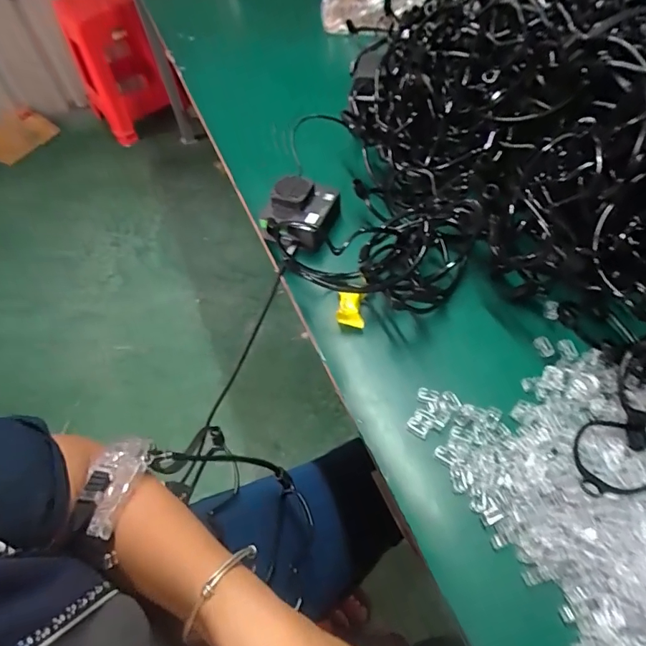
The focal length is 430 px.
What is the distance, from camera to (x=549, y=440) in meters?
0.331

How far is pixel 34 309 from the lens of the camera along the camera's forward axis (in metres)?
1.589

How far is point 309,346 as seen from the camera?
128.2 centimetres

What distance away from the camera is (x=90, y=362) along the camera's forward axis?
4.601ft

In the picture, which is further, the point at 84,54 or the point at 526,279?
the point at 84,54

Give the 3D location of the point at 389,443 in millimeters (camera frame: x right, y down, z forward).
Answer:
(55, 100, 352)

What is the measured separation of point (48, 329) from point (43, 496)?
1.492m

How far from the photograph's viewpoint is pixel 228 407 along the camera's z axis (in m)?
1.202

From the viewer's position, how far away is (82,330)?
4.920 feet

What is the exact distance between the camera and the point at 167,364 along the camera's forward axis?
1.291 m

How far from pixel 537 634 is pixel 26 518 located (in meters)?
0.322

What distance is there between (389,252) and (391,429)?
0.190 m

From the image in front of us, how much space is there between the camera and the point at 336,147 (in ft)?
1.910

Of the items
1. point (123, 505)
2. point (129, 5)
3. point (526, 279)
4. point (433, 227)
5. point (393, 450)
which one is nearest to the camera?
point (123, 505)

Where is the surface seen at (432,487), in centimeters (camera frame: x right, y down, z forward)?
(8.4, 12.7, 32.9)

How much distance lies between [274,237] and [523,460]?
0.329 meters

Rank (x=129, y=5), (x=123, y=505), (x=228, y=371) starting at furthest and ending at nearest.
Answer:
1. (x=129, y=5)
2. (x=228, y=371)
3. (x=123, y=505)

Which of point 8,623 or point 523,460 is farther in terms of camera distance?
point 523,460

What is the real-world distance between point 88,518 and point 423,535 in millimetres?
237

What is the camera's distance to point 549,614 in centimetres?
27.9

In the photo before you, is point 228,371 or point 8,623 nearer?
point 8,623

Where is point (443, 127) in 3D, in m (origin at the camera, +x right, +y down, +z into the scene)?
(0.134, -0.216, 0.474)

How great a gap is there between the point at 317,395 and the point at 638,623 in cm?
95.2
